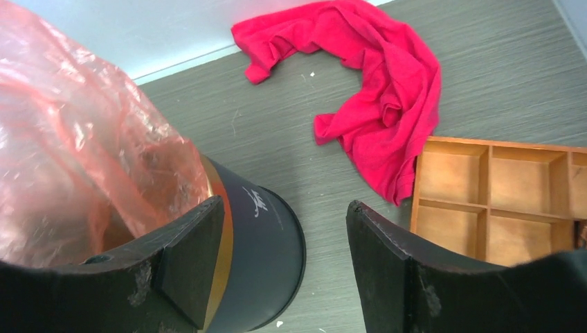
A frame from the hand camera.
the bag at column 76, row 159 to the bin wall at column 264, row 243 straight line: 8.2 inches
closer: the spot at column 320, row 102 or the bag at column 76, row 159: The bag at column 76, row 159
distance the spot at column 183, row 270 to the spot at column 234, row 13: 23.1 inches
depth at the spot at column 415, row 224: 15.3 inches
